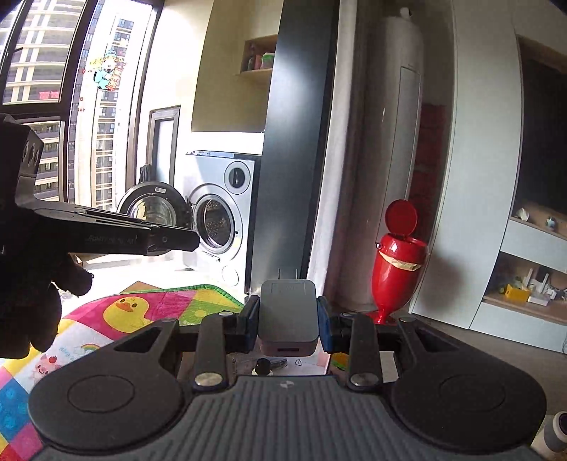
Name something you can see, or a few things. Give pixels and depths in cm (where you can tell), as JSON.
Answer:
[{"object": "washing machine", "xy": [222, 213]}, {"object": "cartoon mat", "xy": [149, 309], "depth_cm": 49.0}, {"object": "pink box", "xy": [321, 360], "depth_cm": 40.4}, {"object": "grey charger", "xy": [287, 314], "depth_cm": 13.2}]

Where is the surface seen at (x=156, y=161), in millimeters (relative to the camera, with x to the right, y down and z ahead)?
(-1065, -633, 1911)

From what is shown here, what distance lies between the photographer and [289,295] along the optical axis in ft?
0.463

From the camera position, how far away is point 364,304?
4.836ft

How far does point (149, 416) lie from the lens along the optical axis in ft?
0.123

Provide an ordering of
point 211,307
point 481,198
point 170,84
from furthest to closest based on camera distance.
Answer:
point 170,84 > point 481,198 > point 211,307

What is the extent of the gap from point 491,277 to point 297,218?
4.132 feet

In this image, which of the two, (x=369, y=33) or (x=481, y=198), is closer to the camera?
(x=369, y=33)

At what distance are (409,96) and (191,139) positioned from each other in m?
1.368

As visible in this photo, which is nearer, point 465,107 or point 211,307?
point 211,307

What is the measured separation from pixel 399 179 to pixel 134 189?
1.548 meters

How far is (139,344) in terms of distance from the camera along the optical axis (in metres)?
0.073

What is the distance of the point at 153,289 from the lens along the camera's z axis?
56.9 centimetres

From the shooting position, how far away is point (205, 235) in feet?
5.643

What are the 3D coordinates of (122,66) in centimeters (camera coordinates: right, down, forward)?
(-141.5, -147.3, 157.9)

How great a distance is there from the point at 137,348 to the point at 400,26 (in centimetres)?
165.9

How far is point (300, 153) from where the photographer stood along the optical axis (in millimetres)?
1215

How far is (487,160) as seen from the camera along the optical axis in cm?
111.7
